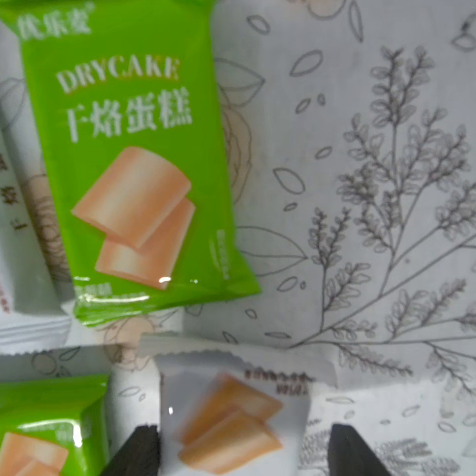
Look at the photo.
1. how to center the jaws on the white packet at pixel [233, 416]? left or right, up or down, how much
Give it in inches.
Left: 0.1 inches; up: 0.4 inches.
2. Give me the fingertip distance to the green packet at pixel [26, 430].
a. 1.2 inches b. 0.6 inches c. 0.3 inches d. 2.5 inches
d. 2.5 inches
